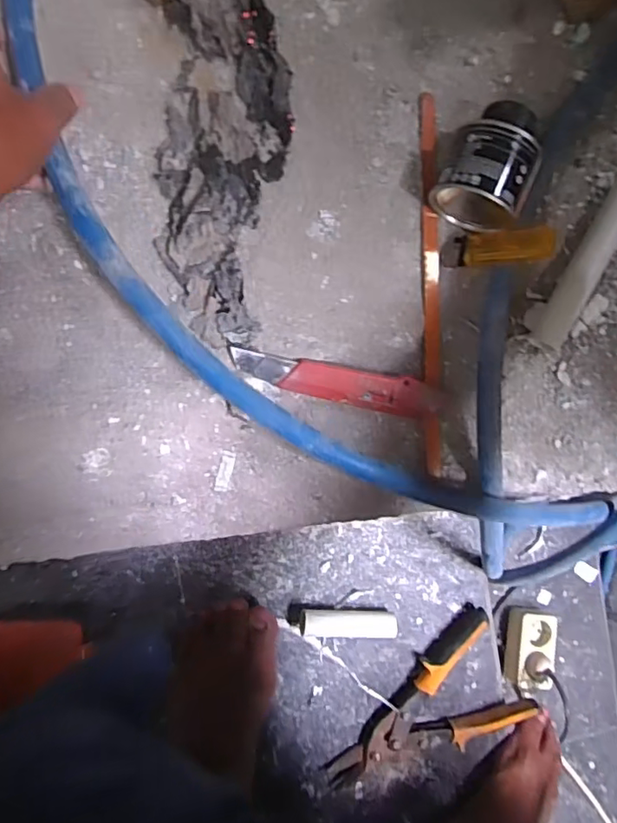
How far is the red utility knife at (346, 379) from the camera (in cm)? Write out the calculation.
Edges: (235, 366), (439, 402)
Actual size parallel to the image plane ≈ 16.1 cm
Size in the image = sqrt((439 - 235)^2 + (402 - 366)^2) = 207 px
Focal length ≈ 570 px
Depth = focal length * actual size / size in the image = 570 * 16.1 / 207 = 44.3 cm
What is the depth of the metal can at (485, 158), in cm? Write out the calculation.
Edges: (520, 103), (462, 230)
Actual size parallel to the image plane ≈ 10.5 cm
Size in the image = sqrt((520 - 462)^2 + (230 - 103)^2) = 140 px
Depth = focal length * actual size / size in the image = 570 * 10.5 / 140 = 42.8 cm
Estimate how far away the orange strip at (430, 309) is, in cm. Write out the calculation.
Edges: (428, 93), (433, 475)
Actual size parallel to the image plane ≈ 30.4 cm
Size in the image = sqrt((433 - 428)^2 + (475 - 93)^2) = 382 px
Depth = focal length * actual size / size in the image = 570 * 30.4 / 382 = 45.4 cm
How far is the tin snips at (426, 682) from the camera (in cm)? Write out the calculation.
Edges: (481, 609), (332, 786)
Actual size parallel to the image plane ≈ 25.3 cm
Size in the image = sqrt((481 - 332)^2 + (786 - 609)^2) = 231 px
Depth = focal length * actual size / size in the image = 570 * 25.3 / 231 = 62.4 cm
